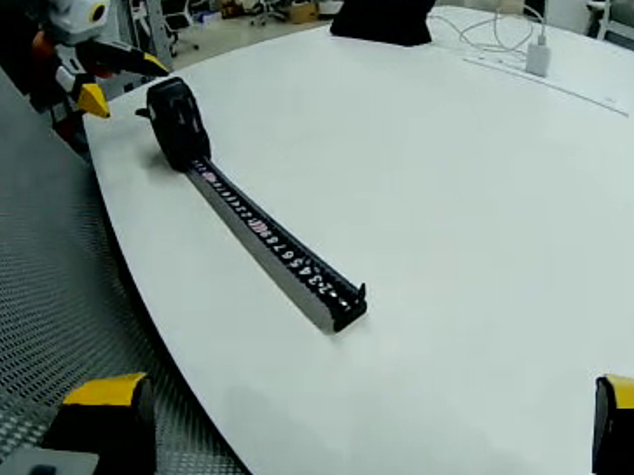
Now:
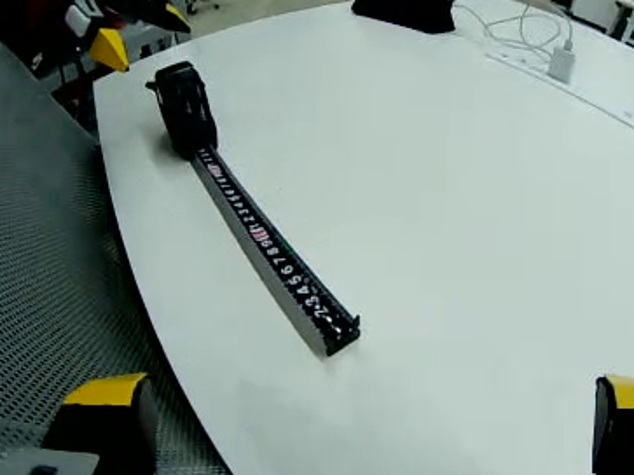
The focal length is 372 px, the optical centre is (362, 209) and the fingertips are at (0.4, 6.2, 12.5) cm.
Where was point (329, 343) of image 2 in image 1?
[336, 317]
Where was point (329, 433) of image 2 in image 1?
[341, 407]
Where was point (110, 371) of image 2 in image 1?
[110, 367]
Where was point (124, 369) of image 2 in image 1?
[124, 365]
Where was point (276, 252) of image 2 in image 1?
[276, 240]
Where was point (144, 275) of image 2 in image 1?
[142, 278]
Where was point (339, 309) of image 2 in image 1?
[344, 284]
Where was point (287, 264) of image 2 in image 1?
[287, 250]
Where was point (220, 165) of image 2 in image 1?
[215, 172]
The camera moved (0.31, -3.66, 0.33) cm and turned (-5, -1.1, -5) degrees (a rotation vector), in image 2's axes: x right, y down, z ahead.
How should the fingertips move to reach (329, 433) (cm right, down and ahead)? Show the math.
Same point in image 1: (341, 407)
Lens distortion: too large to triangulate
Estimated depth ≈ 17.5 cm
Right of the camera ≈ -1.8 cm
Down from the camera ≈ 12.2 cm
From the fingertips = (right, down, depth) - fingertips = (-1.8, 12.2, 17.5) - (0.4, 6.2, 12.5) = (-2.2, 6.0, 5.0) cm
Is that point where the fingertips would close? no
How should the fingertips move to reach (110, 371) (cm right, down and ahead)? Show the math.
Same point in image 1: (110, 367)
Lens distortion: too large to triangulate
Estimated depth ≈ 17.1 cm
Right of the camera ≈ -15.3 cm
Down from the camera ≈ 9.8 cm
From the fingertips = (right, down, depth) - fingertips = (-15.3, 9.8, 17.1) - (0.4, 6.2, 12.5) = (-15.7, 3.6, 4.6) cm
Is that point where the fingertips would close? no
